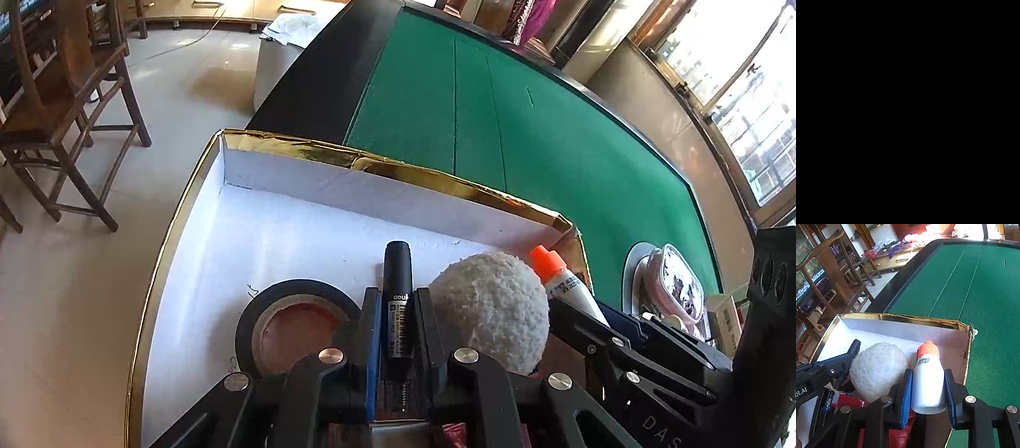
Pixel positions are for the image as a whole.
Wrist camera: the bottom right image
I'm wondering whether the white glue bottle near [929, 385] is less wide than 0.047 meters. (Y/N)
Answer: Y
